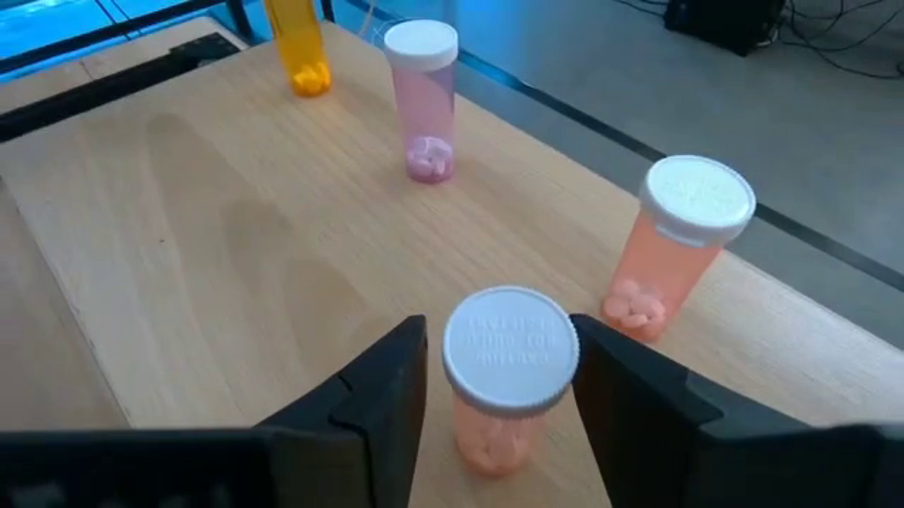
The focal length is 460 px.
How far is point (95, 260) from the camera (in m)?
0.178
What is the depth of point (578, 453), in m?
0.134
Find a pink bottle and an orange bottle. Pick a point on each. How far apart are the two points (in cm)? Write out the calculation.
Pink bottle: at (421, 41), depth: about 16.0 cm
Orange bottle: at (293, 21), depth: about 22.0 cm
Offset across the image: about 7.7 cm
Depth offset = 22.0 - 16.0 = 6.0 cm
Total distance = sqrt(offset across the image^2 + depth offset^2) = sqrt(7.7^2 + 6.0^2) = 9.8 cm
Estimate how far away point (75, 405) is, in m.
0.292
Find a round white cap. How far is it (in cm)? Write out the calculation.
Pixel: (510, 339)
Edges: (442, 352), (578, 352)
Size in pixels = 578 - 442 = 136 px
True size: about 2.5 cm
Depth = focal length * true size / size in pixels = 460 * 2.5 / 136 = 8.5 cm
